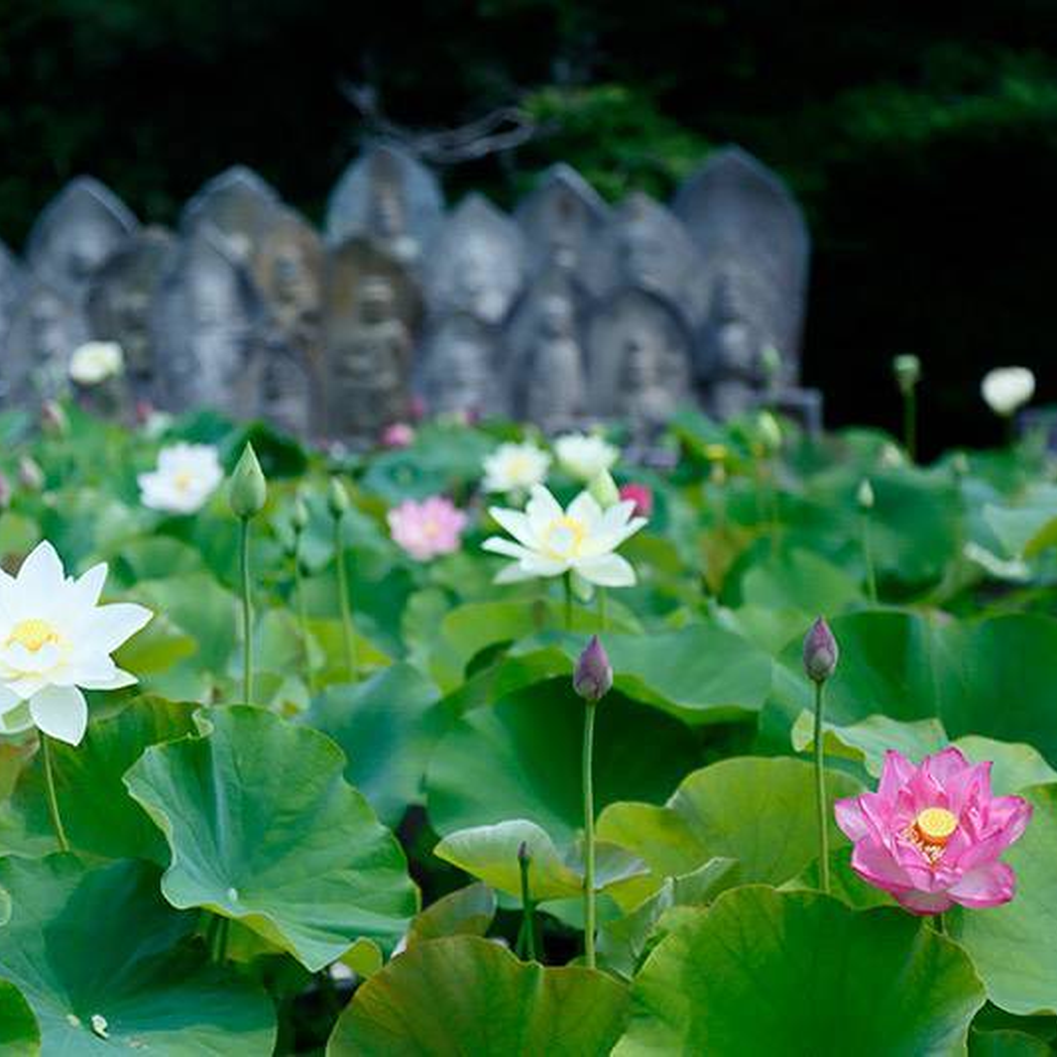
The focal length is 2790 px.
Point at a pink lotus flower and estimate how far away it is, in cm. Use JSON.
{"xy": [935, 833], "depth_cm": 238.5}
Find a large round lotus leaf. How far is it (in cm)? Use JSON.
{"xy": [802, 984], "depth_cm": 236.2}
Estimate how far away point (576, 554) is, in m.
3.297
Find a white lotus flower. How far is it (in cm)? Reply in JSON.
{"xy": [32, 645], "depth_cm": 257.5}
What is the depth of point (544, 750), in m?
3.058
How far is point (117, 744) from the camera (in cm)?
277.9
